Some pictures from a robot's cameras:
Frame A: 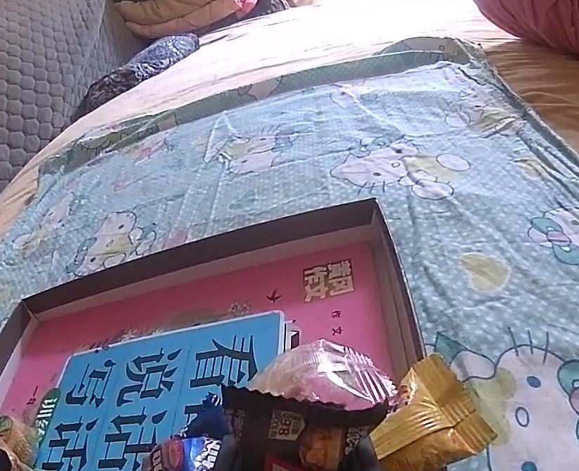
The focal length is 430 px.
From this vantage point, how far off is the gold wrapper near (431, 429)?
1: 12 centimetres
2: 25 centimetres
1
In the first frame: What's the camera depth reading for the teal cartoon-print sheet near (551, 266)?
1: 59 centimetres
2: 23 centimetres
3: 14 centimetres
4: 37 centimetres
2
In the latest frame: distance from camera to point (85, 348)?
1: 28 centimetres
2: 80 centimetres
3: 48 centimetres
1
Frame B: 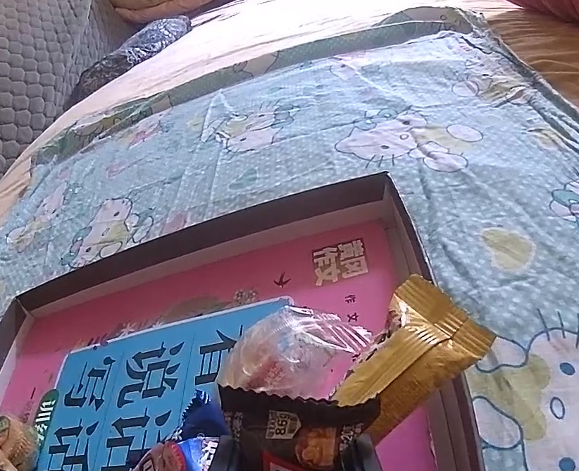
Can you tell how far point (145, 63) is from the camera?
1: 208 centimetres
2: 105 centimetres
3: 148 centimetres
2
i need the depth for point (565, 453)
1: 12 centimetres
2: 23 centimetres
1
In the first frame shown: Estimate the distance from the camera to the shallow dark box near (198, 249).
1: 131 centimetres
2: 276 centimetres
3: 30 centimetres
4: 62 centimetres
3
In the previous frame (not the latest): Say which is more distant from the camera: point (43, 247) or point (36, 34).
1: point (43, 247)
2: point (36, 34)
2
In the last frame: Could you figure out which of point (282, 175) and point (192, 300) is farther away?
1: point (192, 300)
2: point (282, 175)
2
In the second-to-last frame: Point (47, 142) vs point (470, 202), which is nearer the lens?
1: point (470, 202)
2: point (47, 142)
1
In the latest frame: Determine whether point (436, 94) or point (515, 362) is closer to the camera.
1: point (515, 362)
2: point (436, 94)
1
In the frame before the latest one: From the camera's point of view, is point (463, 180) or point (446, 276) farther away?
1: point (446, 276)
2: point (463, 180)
2
